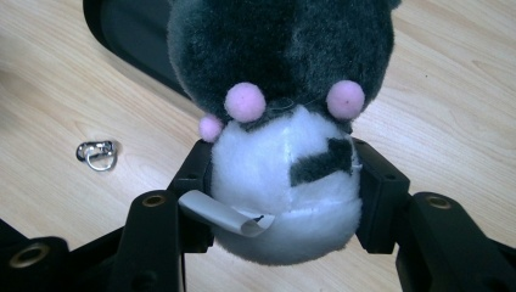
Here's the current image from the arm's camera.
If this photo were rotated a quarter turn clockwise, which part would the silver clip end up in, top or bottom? Top.
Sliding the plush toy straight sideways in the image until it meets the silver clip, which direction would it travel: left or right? Left.
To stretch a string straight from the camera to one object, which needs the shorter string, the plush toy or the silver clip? The plush toy.
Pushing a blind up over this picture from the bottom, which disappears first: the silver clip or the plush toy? The silver clip.
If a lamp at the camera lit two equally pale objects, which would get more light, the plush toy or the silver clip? The plush toy.
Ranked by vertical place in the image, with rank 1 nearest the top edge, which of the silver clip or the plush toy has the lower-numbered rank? The plush toy.
